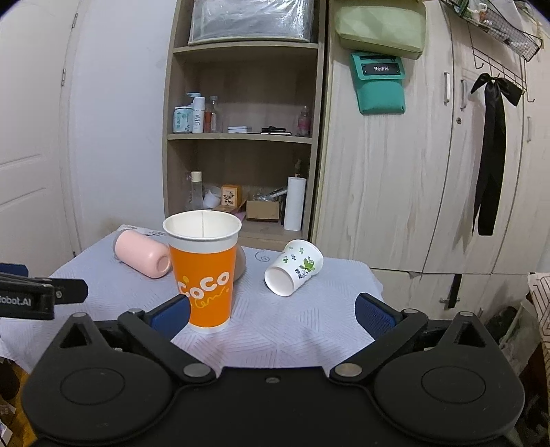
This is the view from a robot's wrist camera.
Prompt: Could you estimate how far the wardrobe at (413, 172) is from the camera?
A: 1086mm B: 615mm
Response: B: 615mm

Prompt: Please tell me the depth of the cloth-covered table at (309, 320) as seen from the camera.
A: 992mm B: 575mm C: 334mm D: 1709mm
Response: C: 334mm

Prompt: From the camera, how far is the pink cup at (143, 252)?
A: 372mm B: 673mm
Response: A: 372mm

Prompt: Please report the distance between the lens and the orange paper cup at (204, 272).
A: 2585mm B: 249mm C: 543mm D: 1185mm
Response: B: 249mm

